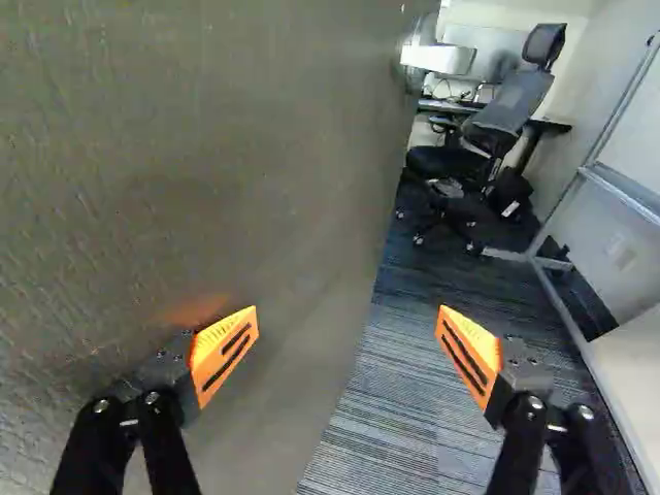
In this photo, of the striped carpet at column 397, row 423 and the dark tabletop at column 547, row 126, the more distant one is the dark tabletop.
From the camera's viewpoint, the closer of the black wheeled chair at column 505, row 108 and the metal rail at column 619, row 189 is the metal rail.
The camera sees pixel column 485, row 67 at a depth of seven feet.
